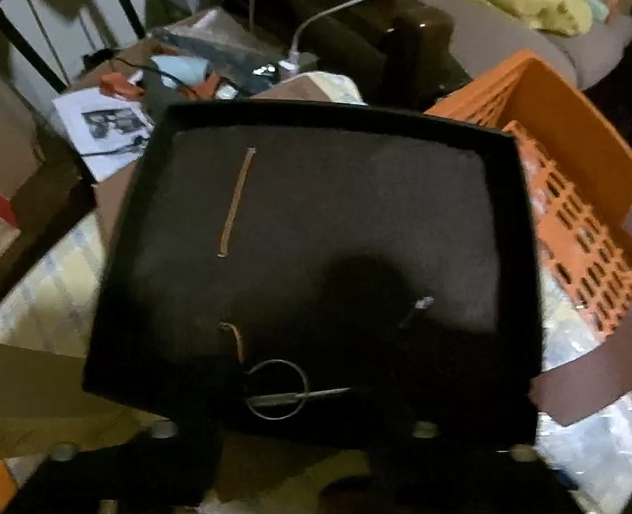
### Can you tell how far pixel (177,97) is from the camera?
0.433 m

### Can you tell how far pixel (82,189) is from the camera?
0.438 m

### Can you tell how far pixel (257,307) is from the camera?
0.133 m

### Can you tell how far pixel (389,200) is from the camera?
0.150 m

